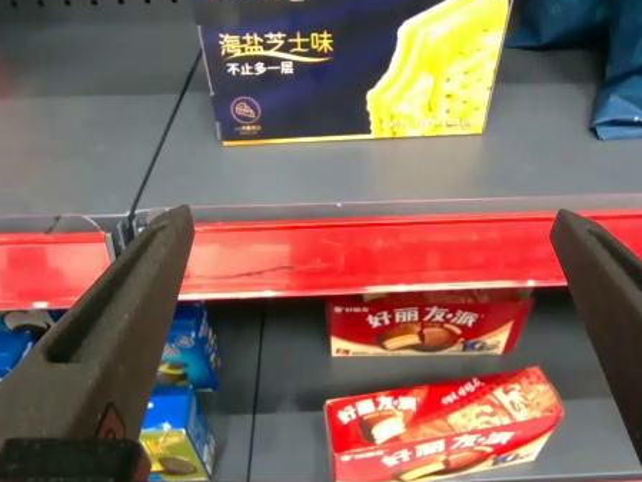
Prompt: Find the distance between the point at (308, 170) and the camera. Tell me briefly.
Response: The distance from the camera to the point at (308, 170) is 30.2 centimetres.

Prompt: If I'm looking through this camera, how far away is the point at (396, 16)? Tell me briefly.
Response: Relative to the camera, the point at (396, 16) sits at a depth of 28.8 centimetres.

Prompt: Depth to the point at (612, 355), please. Tell me briefly.
Response: Along the camera's viewing axis, the point at (612, 355) is 9.5 centimetres out.

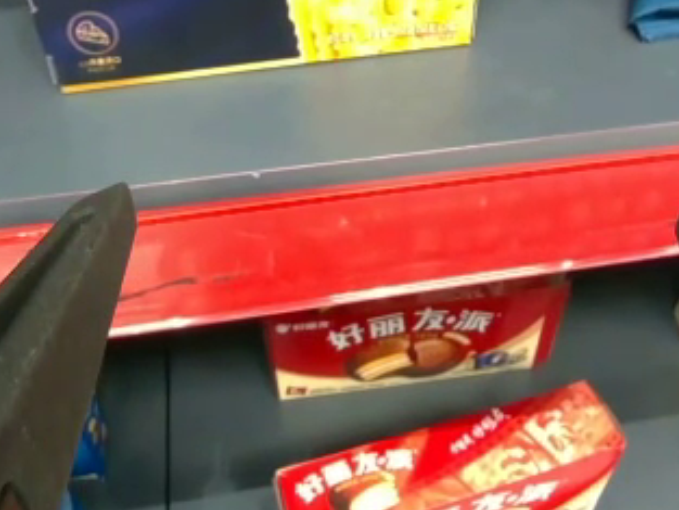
Prompt: Find the distance between the point at (341, 209) and the camera. Tell me briefly.
Response: The distance from the camera to the point at (341, 209) is 26.3 centimetres.

Prompt: If I'm looking through this camera, how far away is the point at (309, 87)? Tell me briefly.
Response: Relative to the camera, the point at (309, 87) sits at a depth of 30.7 centimetres.

Prompt: Depth to the point at (92, 231), please. Tell me briefly.
Response: Along the camera's viewing axis, the point at (92, 231) is 10.8 centimetres out.

